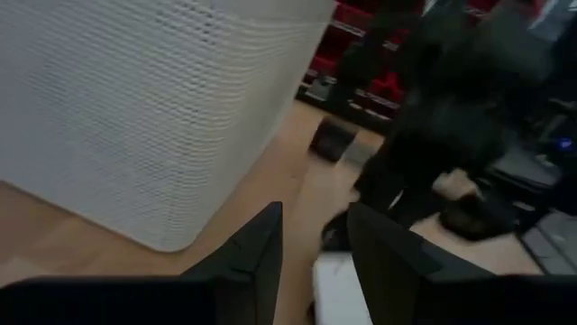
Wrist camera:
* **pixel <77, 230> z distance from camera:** 23.4 cm.
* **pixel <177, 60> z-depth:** 15.8 cm.
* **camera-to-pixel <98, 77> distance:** 17.2 cm.
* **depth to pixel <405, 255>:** 6.6 cm.
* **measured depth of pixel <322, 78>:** 80.1 cm.
